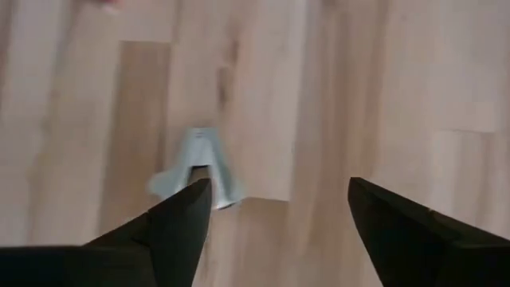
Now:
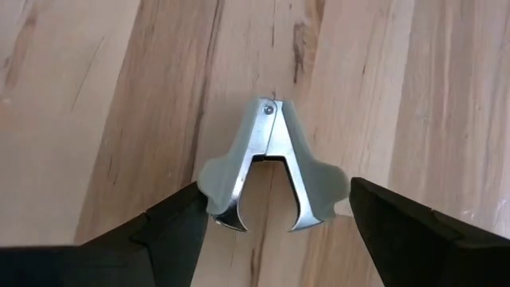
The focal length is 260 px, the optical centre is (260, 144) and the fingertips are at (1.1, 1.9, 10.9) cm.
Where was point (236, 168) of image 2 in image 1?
[178, 175]
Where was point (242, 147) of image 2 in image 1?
[183, 161]
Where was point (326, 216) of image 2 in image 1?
[236, 199]
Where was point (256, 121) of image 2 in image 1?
[191, 144]
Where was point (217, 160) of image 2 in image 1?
[163, 173]
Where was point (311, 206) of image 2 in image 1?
[225, 193]
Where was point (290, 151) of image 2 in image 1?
[214, 160]
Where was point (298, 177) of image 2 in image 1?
[218, 176]
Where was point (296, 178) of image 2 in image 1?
[216, 177]
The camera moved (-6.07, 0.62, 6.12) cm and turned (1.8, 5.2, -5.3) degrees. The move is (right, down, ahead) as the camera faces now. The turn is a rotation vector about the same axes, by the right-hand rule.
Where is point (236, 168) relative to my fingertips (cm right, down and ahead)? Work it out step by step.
Match in image 1: (178, 175)
Lens distortion: small
Corrected for the turn = (178, 175) rotated by (-1.8, -5.2, 5.3) degrees = (148, 175)
Parallax in x = 148 - 236 = -88 px
Pixels from centre = 148 - 260 = -112 px
Depth = (focal length * move right - pixels from centre * move ahead) / parallax = (260 * (-6.07) - (-112) * 6.12) / (-88) = (-1578.2 - (-685.44)) / (-88) = -892.76 / (-88) = 10.1 cm
Right of the camera = (x - centre x) * depth / focal length = (236 - 260) * 10.1 / 260 = -0.9 cm
Down from the camera = (y - centre y) * depth / focal length = (168 - 144) * 10.1 / 260 = 0.9 cm
Offset = (right, down, depth) - fingertips = (-0.9, 0.9, 10.1) - (1.1, 1.9, 10.9) = (-2.0, -1.0, -0.8) cm
Would the fingertips close on that exact spot? maybe
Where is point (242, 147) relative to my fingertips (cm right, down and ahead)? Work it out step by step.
Match in image 1: (183, 161)
Lens distortion: small
Corrected for the turn = (183, 161) rotated by (-1.8, -5.2, 5.3) degrees = (155, 161)
Parallax in x = 155 - 242 = -87 px
Pixels from centre = 155 - 260 = -105 px
Depth = (focal length * move right - pixels from centre * move ahead) / parallax = (260 * (-6.07) - (-105) * 6.12) / (-87) = (-1578.2 - (-642.6)) / (-87) = -935.6 / (-87) = 10.8 cm
Right of the camera = (x - centre x) * depth / focal length = (242 - 260) * 10.8 / 260 = -0.7 cm
Down from the camera = (y - centre y) * depth / focal length = (147 - 144) * 10.8 / 260 = 0.1 cm
Offset = (right, down, depth) - fingertips = (-0.7, 0.1, 10.8) - (1.1, 1.9, 10.9) = (-1.8, -1.8, -0.1) cm
Would the fingertips close on that exact spot? maybe
